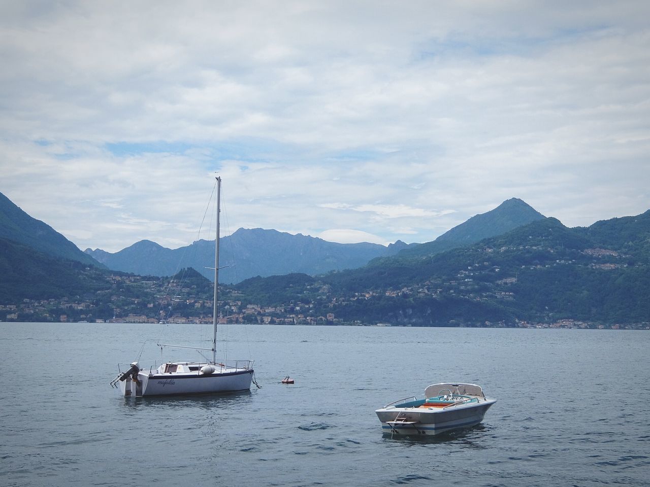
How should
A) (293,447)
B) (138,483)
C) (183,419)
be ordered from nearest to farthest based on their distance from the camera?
(138,483) < (293,447) < (183,419)

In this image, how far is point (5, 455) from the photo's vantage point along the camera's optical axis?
31.6 m

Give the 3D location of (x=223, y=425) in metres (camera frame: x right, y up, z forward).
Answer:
(-6.78, -12.12, 41.56)

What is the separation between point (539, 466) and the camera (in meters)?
30.9

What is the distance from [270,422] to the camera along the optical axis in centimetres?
4244

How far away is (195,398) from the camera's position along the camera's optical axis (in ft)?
175

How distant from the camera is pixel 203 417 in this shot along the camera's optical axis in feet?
147

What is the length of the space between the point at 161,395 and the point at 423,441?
25.4 meters

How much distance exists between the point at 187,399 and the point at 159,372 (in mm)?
3388

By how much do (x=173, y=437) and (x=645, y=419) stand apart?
108ft

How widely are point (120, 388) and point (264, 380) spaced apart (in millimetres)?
18787

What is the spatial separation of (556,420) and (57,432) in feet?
109

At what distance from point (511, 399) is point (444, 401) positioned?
17.2 m

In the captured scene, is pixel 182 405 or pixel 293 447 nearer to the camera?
pixel 293 447

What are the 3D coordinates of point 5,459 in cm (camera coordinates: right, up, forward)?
(-1576, -1065, 3077)

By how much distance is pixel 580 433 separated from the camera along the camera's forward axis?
39094mm

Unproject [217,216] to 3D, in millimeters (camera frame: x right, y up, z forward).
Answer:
(-10298, 2556, 59844)

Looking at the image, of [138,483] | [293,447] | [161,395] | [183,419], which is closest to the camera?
[138,483]

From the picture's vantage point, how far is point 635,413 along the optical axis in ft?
155

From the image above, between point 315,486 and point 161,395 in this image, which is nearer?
point 315,486

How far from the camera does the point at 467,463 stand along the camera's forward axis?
31.5 m

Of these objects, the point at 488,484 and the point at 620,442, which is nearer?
the point at 488,484

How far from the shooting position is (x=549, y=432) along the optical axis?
39.1m
